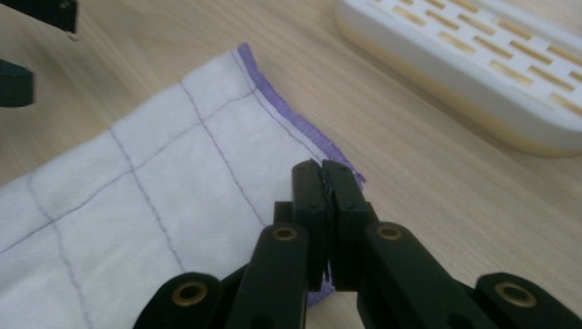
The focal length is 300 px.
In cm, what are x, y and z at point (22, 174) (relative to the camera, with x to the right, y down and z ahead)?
(-15.8, 0.6, 17.5)

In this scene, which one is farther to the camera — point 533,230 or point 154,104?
point 154,104

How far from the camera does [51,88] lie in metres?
0.20

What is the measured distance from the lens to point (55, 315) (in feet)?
0.37

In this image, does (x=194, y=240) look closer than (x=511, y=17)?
Yes

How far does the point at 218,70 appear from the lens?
0.18m

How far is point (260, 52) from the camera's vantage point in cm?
19.2

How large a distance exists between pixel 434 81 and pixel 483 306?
0.429ft

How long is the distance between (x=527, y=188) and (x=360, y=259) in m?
0.12

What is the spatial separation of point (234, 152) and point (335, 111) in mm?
61

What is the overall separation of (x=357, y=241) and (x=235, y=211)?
0.07 m

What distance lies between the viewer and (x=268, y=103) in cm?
17.3

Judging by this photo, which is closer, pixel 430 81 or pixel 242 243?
pixel 242 243

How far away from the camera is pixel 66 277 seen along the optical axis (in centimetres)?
12.4

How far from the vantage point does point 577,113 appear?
0.14 metres

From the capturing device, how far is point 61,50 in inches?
8.35

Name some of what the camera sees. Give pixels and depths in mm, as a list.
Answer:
- cloth (137,206): 146 mm

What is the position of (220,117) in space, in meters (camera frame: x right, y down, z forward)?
(-0.040, -0.027, 0.172)
